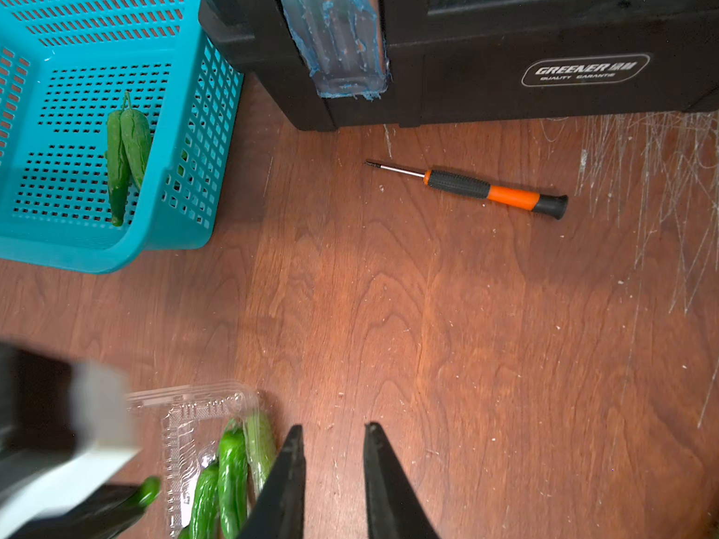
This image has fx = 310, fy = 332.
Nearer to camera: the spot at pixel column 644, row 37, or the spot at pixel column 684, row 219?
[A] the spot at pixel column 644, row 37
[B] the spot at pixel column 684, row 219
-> A
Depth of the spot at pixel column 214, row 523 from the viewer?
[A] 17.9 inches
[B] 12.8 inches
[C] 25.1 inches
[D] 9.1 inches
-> D
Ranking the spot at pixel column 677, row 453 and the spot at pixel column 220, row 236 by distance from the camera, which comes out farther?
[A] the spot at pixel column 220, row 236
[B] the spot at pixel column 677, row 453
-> A
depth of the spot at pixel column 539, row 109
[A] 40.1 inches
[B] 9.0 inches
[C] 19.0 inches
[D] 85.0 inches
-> B
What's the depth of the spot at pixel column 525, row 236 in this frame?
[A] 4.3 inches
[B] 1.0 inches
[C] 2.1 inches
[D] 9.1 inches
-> D
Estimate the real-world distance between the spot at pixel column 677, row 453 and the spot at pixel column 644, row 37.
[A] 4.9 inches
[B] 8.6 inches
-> B
